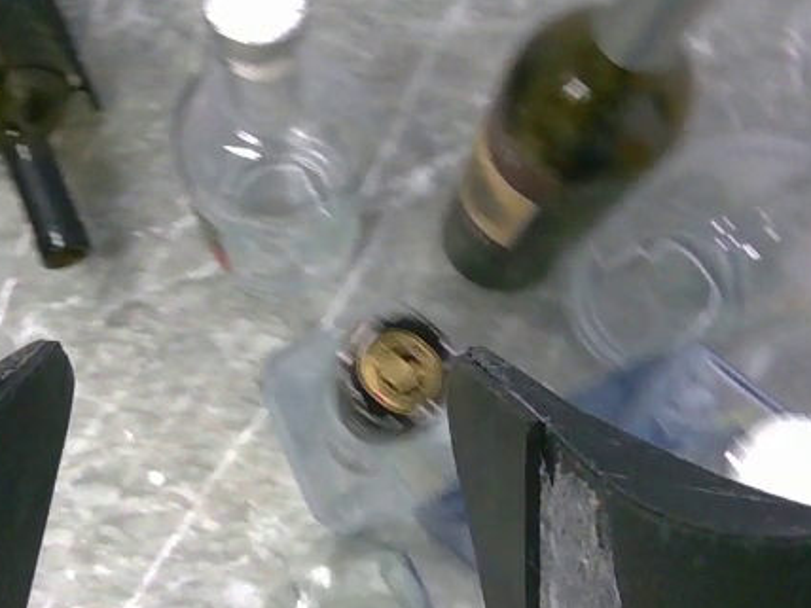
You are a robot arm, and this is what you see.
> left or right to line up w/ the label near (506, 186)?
right
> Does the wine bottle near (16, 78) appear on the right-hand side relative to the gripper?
no
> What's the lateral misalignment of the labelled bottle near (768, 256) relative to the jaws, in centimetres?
right: 20.2 centimetres
